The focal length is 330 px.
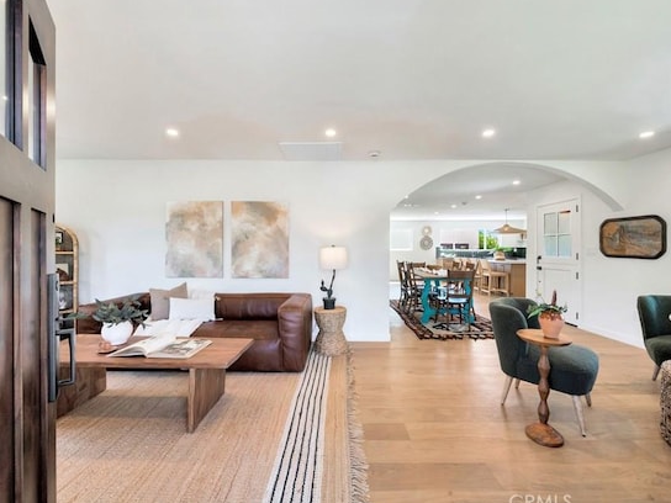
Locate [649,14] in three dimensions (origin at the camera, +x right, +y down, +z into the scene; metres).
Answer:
(1.61, -1.22, 1.67)

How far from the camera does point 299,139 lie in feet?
11.4

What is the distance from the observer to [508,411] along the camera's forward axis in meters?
2.52

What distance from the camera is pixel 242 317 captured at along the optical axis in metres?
3.91

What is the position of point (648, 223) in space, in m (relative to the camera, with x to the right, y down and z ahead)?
(3.79, -0.34, 3.97)

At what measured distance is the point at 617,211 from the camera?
4.40m

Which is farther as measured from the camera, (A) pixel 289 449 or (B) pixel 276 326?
(B) pixel 276 326

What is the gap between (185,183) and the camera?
4305 mm

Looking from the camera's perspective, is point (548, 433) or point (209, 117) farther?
point (209, 117)

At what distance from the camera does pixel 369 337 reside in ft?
14.3

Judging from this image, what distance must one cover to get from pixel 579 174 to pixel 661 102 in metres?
1.79

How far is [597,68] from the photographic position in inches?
84.0

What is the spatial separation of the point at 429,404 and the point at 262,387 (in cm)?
142

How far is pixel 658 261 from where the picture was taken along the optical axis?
3895 mm

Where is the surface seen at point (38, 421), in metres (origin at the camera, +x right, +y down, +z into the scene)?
(-0.82, 0.47, 0.90)

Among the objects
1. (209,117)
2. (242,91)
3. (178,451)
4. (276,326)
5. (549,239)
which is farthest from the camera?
(549,239)

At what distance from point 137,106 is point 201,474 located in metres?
2.75

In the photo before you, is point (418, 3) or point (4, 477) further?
point (418, 3)

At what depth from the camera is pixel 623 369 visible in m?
3.34

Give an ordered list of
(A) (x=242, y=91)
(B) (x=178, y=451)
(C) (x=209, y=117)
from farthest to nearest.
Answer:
(C) (x=209, y=117)
(A) (x=242, y=91)
(B) (x=178, y=451)

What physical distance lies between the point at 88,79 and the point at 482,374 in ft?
13.5

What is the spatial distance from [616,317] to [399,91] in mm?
4336

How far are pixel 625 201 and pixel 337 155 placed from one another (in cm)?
382
